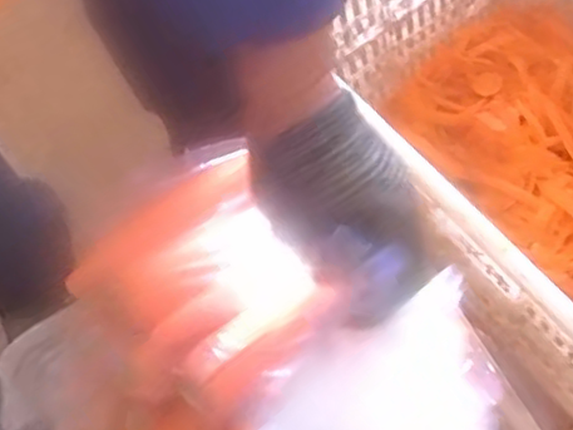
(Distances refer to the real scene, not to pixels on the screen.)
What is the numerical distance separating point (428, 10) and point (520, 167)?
220 mm

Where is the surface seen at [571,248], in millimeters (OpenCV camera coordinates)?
(320, 40, 794)

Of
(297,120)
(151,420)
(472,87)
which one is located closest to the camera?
(297,120)

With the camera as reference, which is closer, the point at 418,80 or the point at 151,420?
the point at 151,420

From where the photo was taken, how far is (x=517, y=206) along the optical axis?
82.8 cm

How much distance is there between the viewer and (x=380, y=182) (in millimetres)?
390

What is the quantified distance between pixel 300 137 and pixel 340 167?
0.026m

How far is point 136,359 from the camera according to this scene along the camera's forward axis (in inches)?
21.46

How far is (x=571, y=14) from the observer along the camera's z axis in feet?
3.084

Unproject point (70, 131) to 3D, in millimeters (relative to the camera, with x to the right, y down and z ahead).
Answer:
(-306, -127, 1165)

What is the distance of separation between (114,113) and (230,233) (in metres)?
0.633

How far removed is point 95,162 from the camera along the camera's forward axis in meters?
1.157

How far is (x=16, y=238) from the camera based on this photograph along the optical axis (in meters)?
0.838

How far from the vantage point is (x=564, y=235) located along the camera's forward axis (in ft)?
2.625

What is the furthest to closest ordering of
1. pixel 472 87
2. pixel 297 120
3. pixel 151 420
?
pixel 472 87, pixel 151 420, pixel 297 120

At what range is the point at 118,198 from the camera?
3.763 ft

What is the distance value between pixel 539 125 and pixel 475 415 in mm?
513

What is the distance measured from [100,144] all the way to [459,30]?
0.554m

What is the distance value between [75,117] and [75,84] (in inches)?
2.03

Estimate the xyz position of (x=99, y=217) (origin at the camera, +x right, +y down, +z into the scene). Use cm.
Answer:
(-25.8, 0.0, 114.2)

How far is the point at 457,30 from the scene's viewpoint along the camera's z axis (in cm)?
94.0

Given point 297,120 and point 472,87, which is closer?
point 297,120
